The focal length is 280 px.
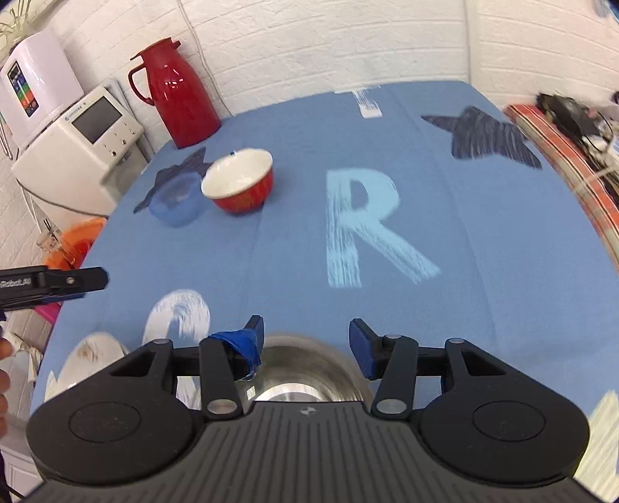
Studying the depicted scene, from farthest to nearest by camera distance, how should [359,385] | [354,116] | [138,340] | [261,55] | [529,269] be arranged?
1. [261,55]
2. [354,116]
3. [138,340]
4. [529,269]
5. [359,385]

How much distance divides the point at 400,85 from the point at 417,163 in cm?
36.6

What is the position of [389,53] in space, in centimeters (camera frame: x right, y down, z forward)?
(19.7, -48.8, 56.9)

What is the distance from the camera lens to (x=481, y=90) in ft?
1.94

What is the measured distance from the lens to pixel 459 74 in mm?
576

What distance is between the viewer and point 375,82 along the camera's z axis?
0.64m

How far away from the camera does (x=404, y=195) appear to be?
0.35 meters

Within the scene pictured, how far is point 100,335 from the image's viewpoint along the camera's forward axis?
10.66 inches

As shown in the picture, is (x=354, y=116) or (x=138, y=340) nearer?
(x=138, y=340)

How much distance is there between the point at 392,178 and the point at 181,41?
2.149ft

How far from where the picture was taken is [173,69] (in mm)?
536

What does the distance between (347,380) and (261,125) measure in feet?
1.93

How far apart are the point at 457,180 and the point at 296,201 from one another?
0.736 ft

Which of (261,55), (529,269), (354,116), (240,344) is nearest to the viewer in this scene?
(240,344)

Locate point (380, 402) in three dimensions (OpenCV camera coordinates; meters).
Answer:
(0.016, 0.034, 0.058)

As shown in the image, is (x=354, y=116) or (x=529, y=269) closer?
(x=529, y=269)

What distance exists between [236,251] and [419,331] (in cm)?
23.9

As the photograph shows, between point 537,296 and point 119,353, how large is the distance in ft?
1.44

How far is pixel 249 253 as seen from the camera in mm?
355

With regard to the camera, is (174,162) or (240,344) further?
(174,162)

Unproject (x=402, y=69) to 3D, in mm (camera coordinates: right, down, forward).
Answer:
(234, -462, 595)

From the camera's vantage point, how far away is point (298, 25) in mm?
531

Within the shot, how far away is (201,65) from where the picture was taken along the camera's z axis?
0.61 metres
